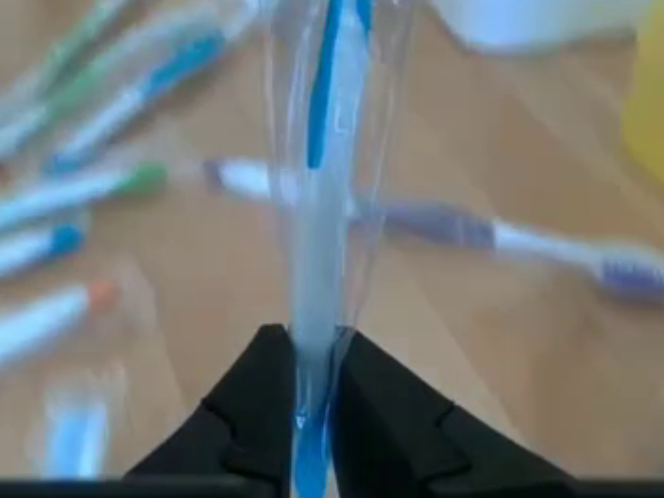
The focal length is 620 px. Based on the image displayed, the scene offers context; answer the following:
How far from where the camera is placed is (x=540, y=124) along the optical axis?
289mm

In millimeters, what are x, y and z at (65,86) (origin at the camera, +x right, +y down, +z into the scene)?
(-130, -79, 285)

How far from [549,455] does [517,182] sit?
11.6cm

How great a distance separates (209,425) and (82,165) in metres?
0.224

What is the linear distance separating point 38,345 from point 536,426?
0.166 m

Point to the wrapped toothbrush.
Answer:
(309,377)

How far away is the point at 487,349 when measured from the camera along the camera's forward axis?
8.43 inches

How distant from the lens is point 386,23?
33.6 cm

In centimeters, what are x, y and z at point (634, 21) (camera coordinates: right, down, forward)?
(15.0, -11.4, 32.8)

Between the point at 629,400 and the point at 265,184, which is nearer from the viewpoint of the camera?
the point at 629,400

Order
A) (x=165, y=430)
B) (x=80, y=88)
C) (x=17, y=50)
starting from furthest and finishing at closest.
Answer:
(x=17, y=50)
(x=80, y=88)
(x=165, y=430)

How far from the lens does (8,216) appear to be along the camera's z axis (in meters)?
0.232

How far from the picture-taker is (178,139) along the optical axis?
0.276 metres

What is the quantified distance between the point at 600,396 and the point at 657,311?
4.3cm

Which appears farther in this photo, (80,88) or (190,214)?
(80,88)

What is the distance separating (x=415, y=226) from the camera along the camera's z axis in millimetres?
240

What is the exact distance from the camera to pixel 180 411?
0.193 m

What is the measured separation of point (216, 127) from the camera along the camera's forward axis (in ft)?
0.925
